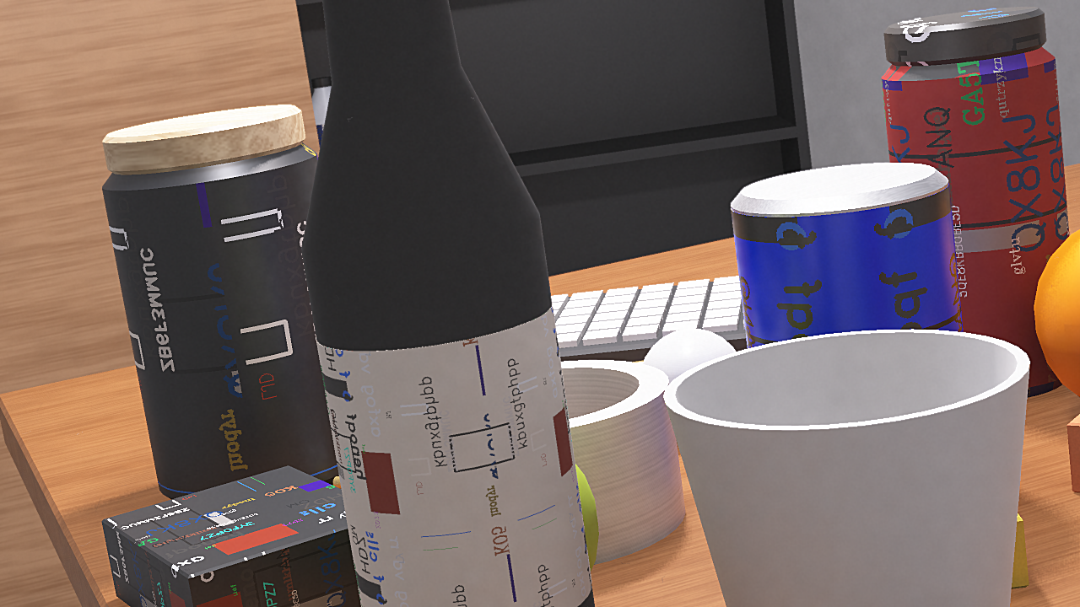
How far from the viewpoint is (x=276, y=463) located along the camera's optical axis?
702 mm

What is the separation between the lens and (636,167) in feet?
9.01

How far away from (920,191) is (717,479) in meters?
0.19

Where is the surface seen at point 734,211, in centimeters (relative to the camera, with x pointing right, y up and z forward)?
(6.6, 3.1, 60.7)

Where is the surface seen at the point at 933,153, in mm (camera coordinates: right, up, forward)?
(153, 58, 693)

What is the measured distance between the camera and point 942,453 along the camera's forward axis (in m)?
0.41

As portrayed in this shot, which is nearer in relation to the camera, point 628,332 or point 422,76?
point 422,76

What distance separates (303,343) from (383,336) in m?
0.29

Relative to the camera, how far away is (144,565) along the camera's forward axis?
1.925 ft

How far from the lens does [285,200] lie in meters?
0.69

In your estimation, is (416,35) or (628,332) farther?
(628,332)

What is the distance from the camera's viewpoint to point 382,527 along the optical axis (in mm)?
436

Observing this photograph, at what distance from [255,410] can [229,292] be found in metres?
0.05

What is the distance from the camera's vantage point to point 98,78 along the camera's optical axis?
5.668 ft

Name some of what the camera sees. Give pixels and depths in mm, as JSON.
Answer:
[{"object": "jar", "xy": [220, 293], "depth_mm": 686}]

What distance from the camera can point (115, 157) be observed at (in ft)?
2.27

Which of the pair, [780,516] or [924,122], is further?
[924,122]

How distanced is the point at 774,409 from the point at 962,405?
8.7cm
